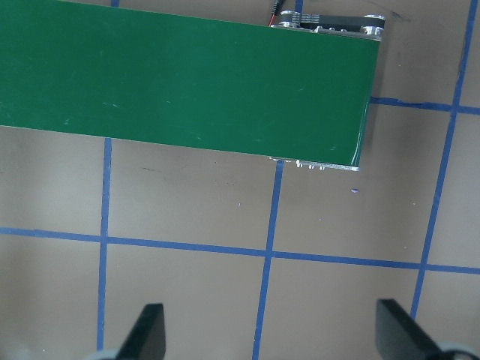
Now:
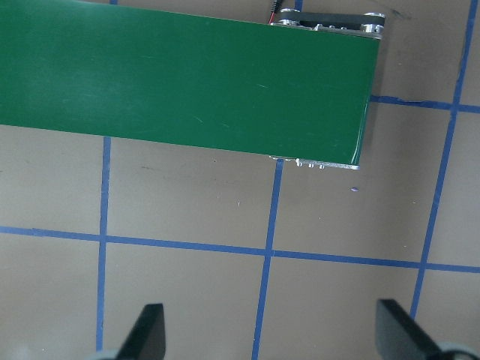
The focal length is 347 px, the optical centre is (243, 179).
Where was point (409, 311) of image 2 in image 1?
[409, 312]
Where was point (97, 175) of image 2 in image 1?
[98, 177]
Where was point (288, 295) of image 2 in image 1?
[288, 296]
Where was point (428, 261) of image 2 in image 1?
[428, 262]
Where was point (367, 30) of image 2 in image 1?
[367, 32]
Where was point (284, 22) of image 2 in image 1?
[284, 24]
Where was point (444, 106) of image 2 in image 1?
[444, 107]
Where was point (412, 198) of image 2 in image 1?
[412, 199]
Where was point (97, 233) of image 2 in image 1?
[98, 234]
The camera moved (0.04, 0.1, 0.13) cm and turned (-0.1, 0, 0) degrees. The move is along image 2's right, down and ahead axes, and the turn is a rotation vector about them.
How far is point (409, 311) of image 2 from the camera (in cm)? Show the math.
Match in image 1: (409, 312)
Lens distortion: small
With the camera's turn undone = (409, 312) rotated by (0.1, 0, 0) degrees = (409, 311)
Disparity in x = 409 - 409 = 0 px, too small to triangulate
Depth by eye ≈ 54.5 cm
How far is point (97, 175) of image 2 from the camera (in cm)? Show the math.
Match in image 1: (98, 177)
Lens distortion: small
With the camera's turn undone = (98, 177) rotated by (0.1, 0, 0) degrees = (98, 176)
Disparity in x = 98 - 97 = 1 px, too small to triangulate
Depth by eye ≈ 49.4 cm
